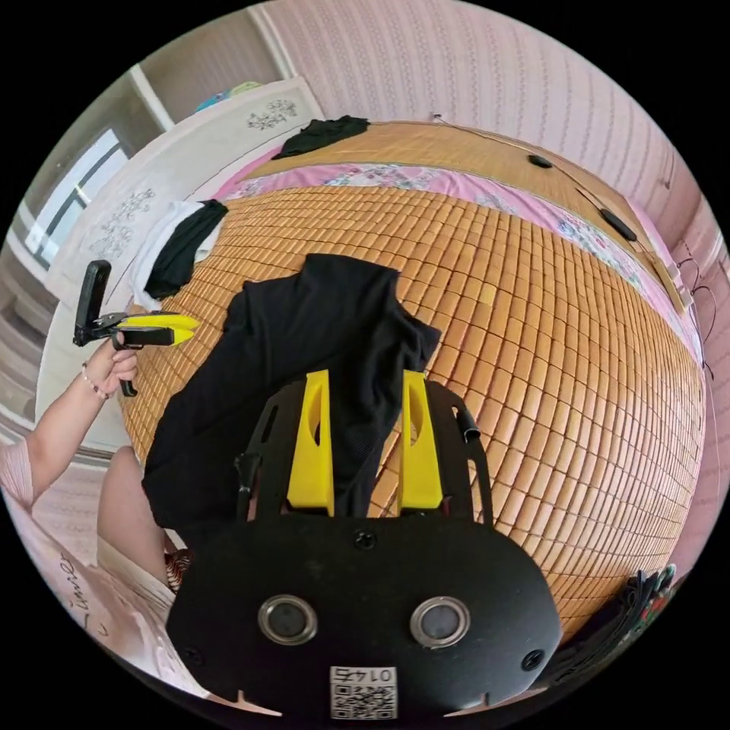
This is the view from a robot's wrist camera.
> Given the surface at 443,338 and the surface at 261,329, return the one closer to the camera.
Pretty sure it's the surface at 443,338.
> Given the surface at 293,486 and the surface at 363,326, return the one closer to the camera.
Pretty sure it's the surface at 293,486.
> Given the surface at 537,448 and the surface at 409,238, return the one closer to the camera.
Pretty sure it's the surface at 537,448.
> Compute the norm of the vector from the surface at 409,238 to the surface at 261,329. A rough figure will do.
Looks like 11 inches.
> What is the distance between the camera and the surface at 420,286? A rough figure will do.
11 inches or so.
> Let me check the distance from the surface at 537,448 to the surface at 363,326. A rough figure will do.
Roughly 10 inches in a straight line.
